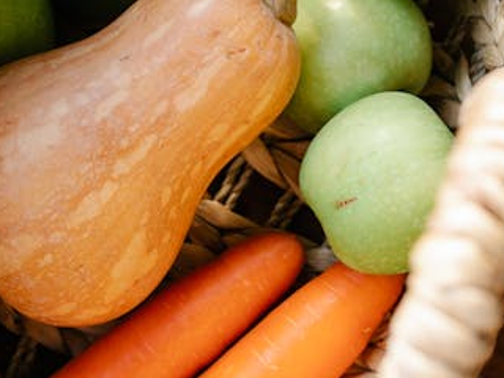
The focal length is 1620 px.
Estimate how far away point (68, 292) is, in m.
0.667
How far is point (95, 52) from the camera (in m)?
0.676
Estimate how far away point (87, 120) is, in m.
0.661
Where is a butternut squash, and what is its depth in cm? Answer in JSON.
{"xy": [117, 140], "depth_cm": 66.2}
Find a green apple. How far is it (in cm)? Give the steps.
Position in the image: (375, 178)
Edge pixels: (352, 266), (399, 92)
Span in the image = sqrt((399 - 352)**2 + (266 - 92)**2) = 180 px
Physical span ~ 7.5 cm
Distance = focal length * physical span / span in the image = 1620 * 7.5 / 180 = 67.5 cm
